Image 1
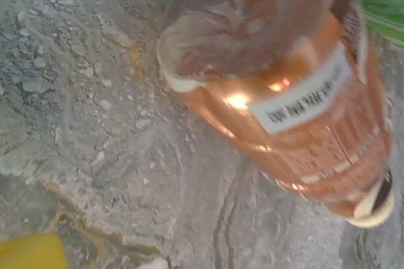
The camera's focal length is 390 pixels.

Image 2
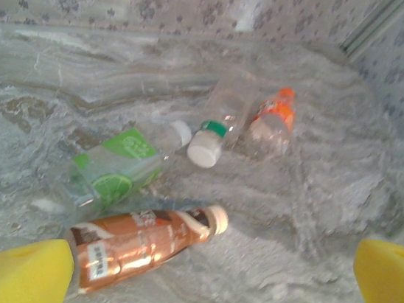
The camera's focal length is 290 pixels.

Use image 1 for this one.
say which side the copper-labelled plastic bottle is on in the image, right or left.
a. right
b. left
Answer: a.
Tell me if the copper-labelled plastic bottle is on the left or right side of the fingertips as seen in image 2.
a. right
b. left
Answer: b.
